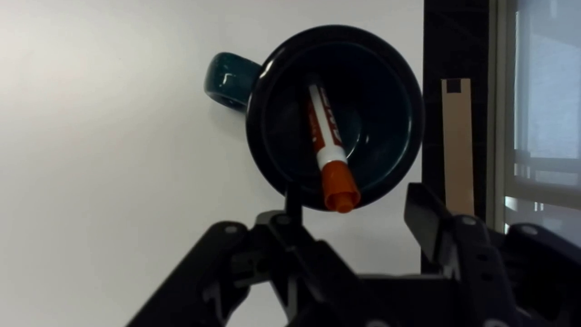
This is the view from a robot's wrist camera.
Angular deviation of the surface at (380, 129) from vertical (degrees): 11°
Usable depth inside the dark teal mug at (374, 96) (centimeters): 7.2 cm
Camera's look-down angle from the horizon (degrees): 82°
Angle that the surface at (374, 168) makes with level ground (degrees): 75°
